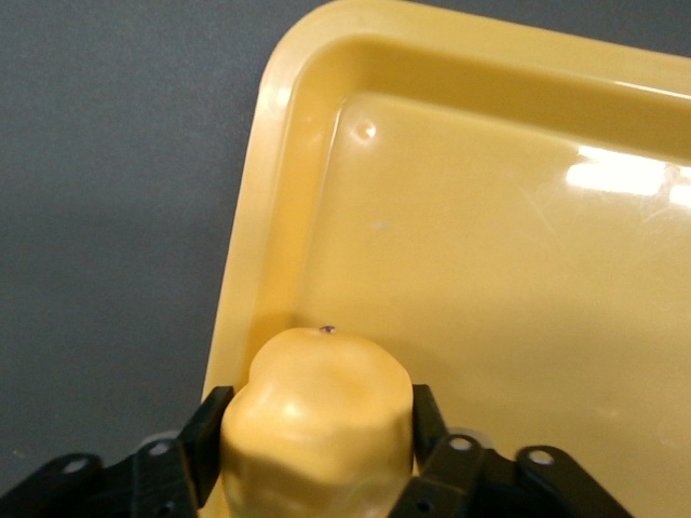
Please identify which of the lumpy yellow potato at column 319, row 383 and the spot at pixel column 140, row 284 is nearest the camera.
The lumpy yellow potato at column 319, row 383 is closer.

